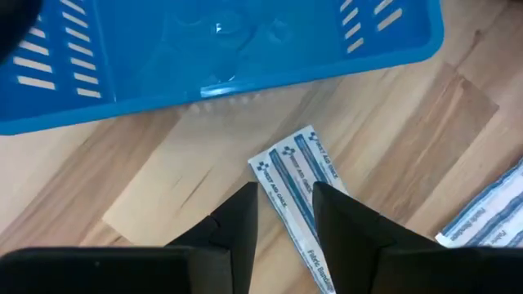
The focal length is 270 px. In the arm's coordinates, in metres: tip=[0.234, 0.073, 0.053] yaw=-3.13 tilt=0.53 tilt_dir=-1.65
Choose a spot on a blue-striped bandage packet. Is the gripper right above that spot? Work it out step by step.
Blue-striped bandage packet: at (296, 167)
Where the gripper would land: (279, 195)
Error right in the picture ≈ 0.009 m
Error up in the picture ≈ 0.015 m
Picture right, in the arm's axes = (cos(yaw), sin(yaw)) = (cos(-3.13), sin(-3.13)) = (-1.000, -0.012)
Picture up, in the arm's axes = (-sin(yaw), cos(yaw)) = (0.012, -1.000)
Move = error right × picture right + error up × picture up = 0.009 × (-1.000, -0.012) + 0.015 × (0.012, -1.000) = (-0.009, -0.015) m
Target = tip + move = (0.234, 0.073) + (-0.009, -0.015) = (0.225, 0.058) m
Length of the move = √((-0.009)² + (-0.015)²) = 0.017 m
Lined up (within 0.02 m)? 0.017 < 0.02, so yes
